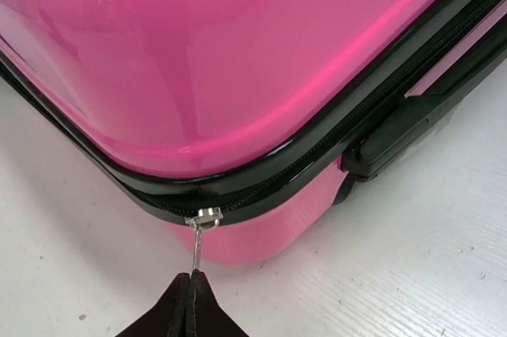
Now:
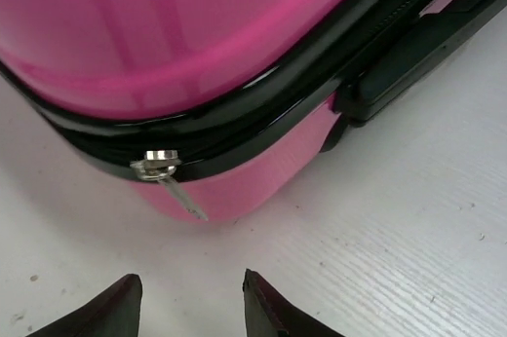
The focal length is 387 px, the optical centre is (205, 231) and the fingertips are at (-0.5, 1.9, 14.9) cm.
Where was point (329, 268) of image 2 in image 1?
[346, 305]
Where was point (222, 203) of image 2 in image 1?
[251, 246]
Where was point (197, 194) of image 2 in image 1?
[232, 236]
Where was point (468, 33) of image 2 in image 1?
[445, 109]
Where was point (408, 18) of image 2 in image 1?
[395, 99]
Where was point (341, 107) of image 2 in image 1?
[348, 166]
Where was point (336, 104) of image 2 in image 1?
[344, 164]
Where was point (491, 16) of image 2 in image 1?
[462, 96]
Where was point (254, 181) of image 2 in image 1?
[278, 228]
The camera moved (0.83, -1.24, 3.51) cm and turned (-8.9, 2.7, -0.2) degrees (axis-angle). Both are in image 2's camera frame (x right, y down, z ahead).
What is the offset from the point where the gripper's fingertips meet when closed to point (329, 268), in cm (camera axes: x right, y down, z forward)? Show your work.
Same point in image 1: (346, 305)
Lens distortion: small
Corrected for the turn = (346, 305) rotated by (8.9, -2.7, 0.2) degrees = (323, 244)
Parallax in y = 244 − 268 = -24 px
Pixels from centre = 244 − 231 = 13 px
Depth = (focal length × move down − pixels from centre × move ahead) ÷ parallax = (387 × (-1.24) − 13 × 3.51) ÷ (-24) = (-479.88 − 45.63) ÷ (-24) = -525.51 ÷ (-24) = 21.9 cm
Right of the camera = (x − centre x) × depth ÷ focal length = (329 − 205) × 21.9 ÷ 387 = 7.0 cm
Down from the camera = (y − centre y) × depth ÷ focal length = (268 − 231) × 21.9 ÷ 387 = 2.1 cm
Offset = (right, down, depth) − fingertips = (7.0, 2.1, 21.9) − (-0.5, 1.9, 14.9) = (7.5, 0.2, 7.0) cm
Between the fingers? no
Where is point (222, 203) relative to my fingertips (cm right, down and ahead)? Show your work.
Same point in image 1: (251, 246)
Lens distortion: small
Corrected for the turn = (251, 246) rotated by (8.9, -2.7, 0.2) degrees = (233, 186)
Parallax in y = 186 − 203 = -17 px
Pixels from centre = 186 − 231 = -45 px
Depth = (focal length × move down − pixels from centre × move ahead) ÷ parallax = (387 × (-1.24) − (-45) × 3.51) ÷ (-17) = (-479.88 − (-157.95)) ÷ (-17) = -321.93 ÷ (-17) = 18.9 cm
Right of the camera = (x − centre x) × depth ÷ focal length = (222 − 205) × 18.9 ÷ 387 = 0.8 cm
Down from the camera = (y − centre y) × depth ÷ focal length = (203 − 231) × 18.9 ÷ 387 = -1.4 cm
Offset = (right, down, depth) − fingertips = (0.8, -1.4, 18.9) − (-0.5, 1.9, 14.9) = (1.3, -3.3, 4.0) cm
Between the fingers? no
